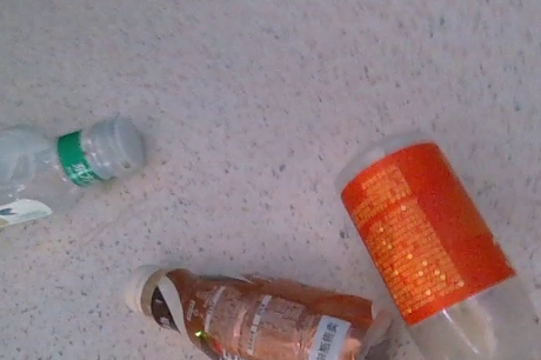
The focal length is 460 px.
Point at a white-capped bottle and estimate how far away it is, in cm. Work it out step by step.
Position in the image: (12, 177)
Edge pixels: (17, 126), (41, 217)
Size in pixels = sqrt((41 - 17)^2 + (217 - 126)^2) = 94 px
True size: about 6.7 cm
Distance = focal length * true size / size in pixels = 460 * 6.7 / 94 = 32.8 cm
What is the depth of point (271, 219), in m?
0.301
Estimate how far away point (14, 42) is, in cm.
43.3
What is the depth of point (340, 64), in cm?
31.5
